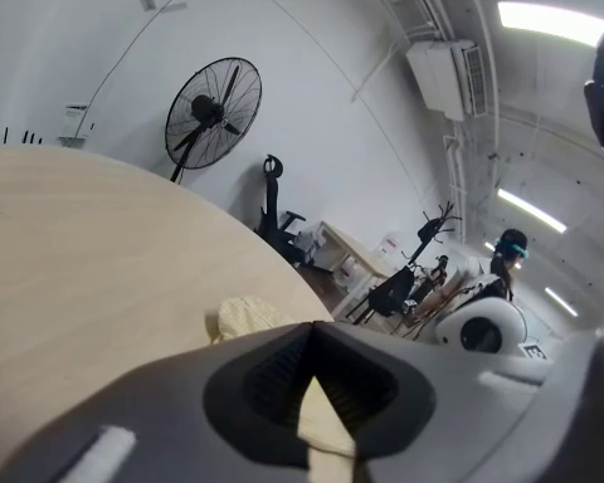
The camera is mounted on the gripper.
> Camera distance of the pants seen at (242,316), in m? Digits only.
0.296
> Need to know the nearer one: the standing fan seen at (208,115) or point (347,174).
standing fan seen at (208,115)
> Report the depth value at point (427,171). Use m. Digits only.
3.029
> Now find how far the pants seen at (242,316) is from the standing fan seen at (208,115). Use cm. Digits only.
121.0
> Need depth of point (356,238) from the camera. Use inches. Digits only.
119.6
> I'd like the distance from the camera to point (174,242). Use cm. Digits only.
36.8
